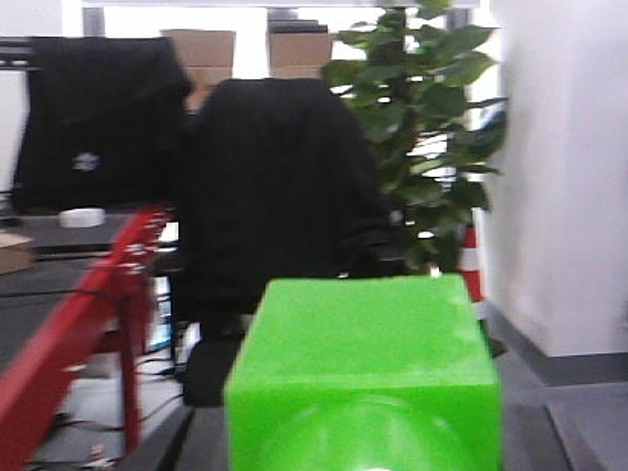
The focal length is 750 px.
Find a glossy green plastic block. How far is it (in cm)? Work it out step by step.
Position in the image: (362, 392)
Opposite edges: (232, 458), (497, 458)
Apparent size = 497 - 232 = 265 px
Real size ≈ 3.1 cm
Depth = focal length × real size / apparent size = 750 × 3.1 / 265 = 8.8 cm
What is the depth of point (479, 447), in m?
0.089
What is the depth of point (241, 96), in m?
2.019
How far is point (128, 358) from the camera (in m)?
1.638
